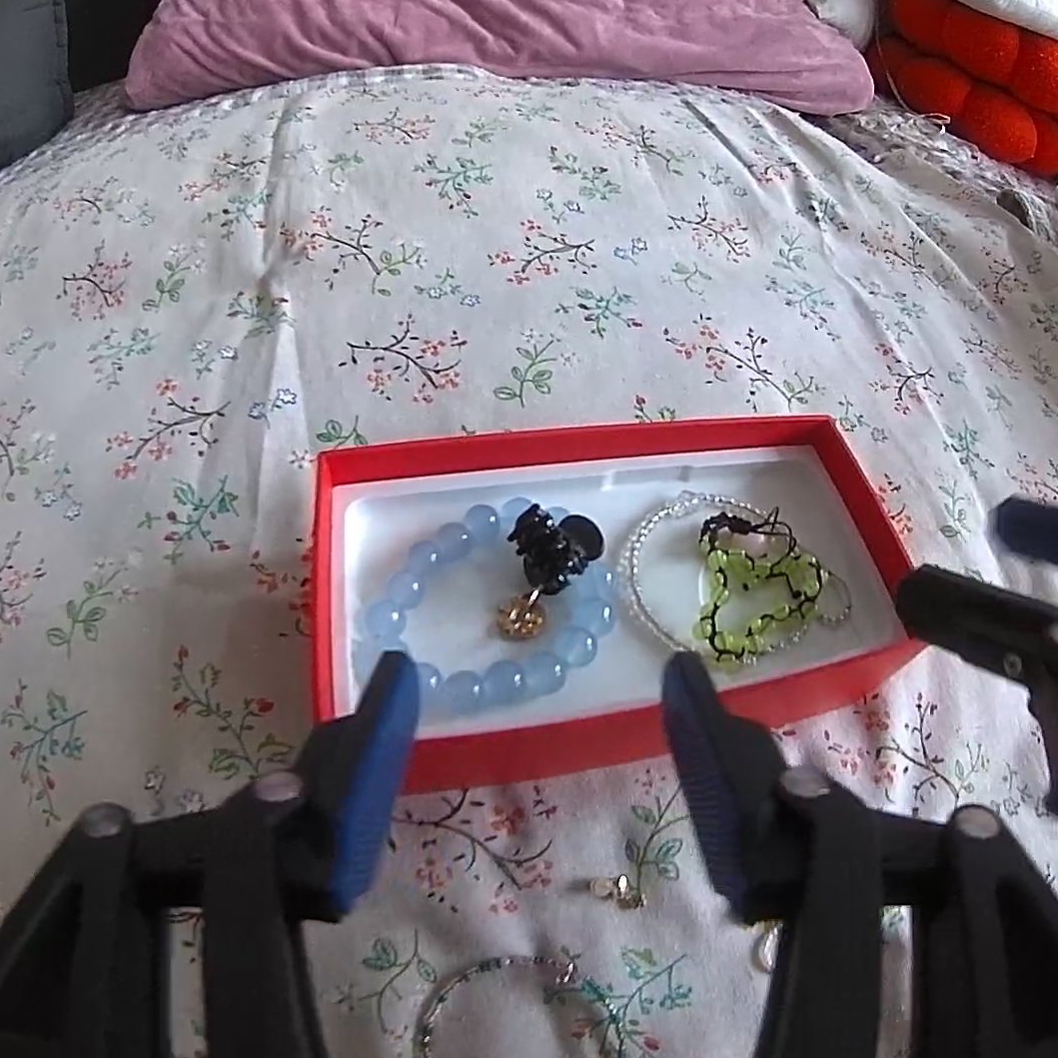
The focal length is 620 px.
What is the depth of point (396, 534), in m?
0.18
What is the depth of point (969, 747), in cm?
18.7
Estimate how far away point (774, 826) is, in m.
0.07
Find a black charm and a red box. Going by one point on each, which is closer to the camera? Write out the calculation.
Black charm: pixel (553, 549), depth ≈ 16.5 cm
Red box: pixel (443, 761), depth ≈ 14.5 cm
Comparison: 14.5 < 16.5
Closer: red box
